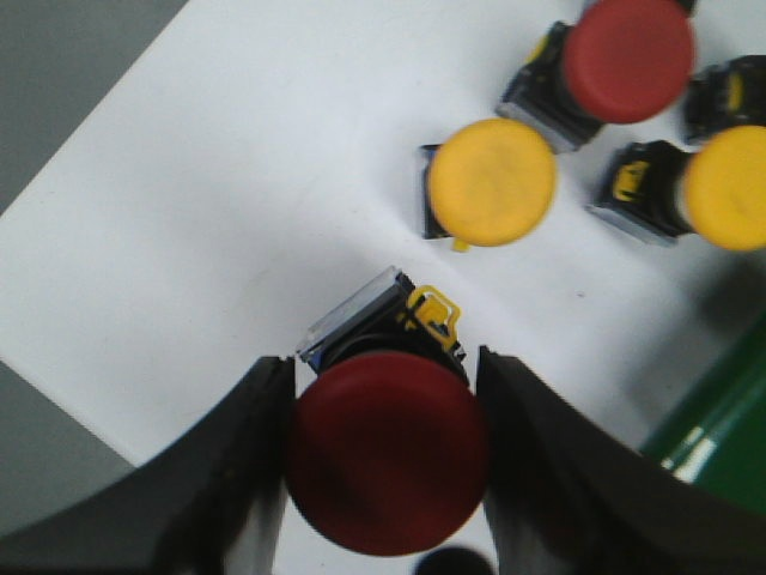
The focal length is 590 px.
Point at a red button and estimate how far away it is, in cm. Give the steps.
Location: (628, 53)
Edges: (564, 61), (692, 61)
Size in the image = 692 − 564 = 128 px
Real size ≈ 3.8 cm
Distance = focal length × real size / size in the image = 590 × 3.8 / 128 = 17.5 cm
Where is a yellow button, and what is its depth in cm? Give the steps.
Location: (493, 173)
Edges: (429, 182), (554, 182)
Size in the image = 554 − 429 = 125 px
Real size ≈ 3.7 cm
Distance = focal length × real size / size in the image = 590 × 3.7 / 125 = 17.5 cm
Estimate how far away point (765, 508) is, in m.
0.19
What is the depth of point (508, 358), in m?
0.11
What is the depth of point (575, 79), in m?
0.17
